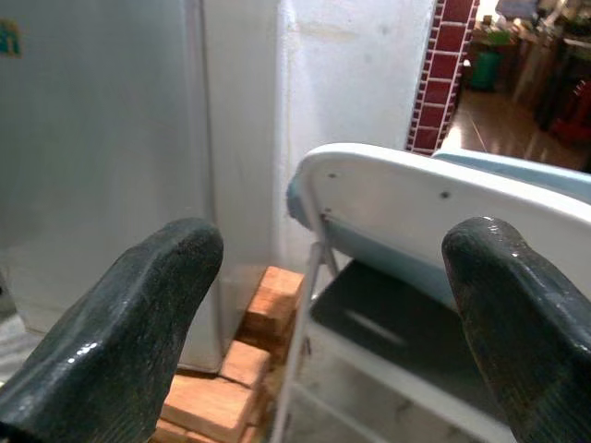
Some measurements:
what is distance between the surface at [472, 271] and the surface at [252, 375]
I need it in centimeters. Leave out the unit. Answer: 78.2
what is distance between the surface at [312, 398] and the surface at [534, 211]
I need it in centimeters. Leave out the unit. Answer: 68.3
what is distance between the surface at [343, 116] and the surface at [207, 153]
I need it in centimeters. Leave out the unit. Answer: 42.0
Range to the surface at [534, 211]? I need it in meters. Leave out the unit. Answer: 0.333
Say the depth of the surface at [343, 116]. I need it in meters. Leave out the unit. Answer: 0.869
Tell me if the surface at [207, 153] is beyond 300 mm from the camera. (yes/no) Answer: Yes.
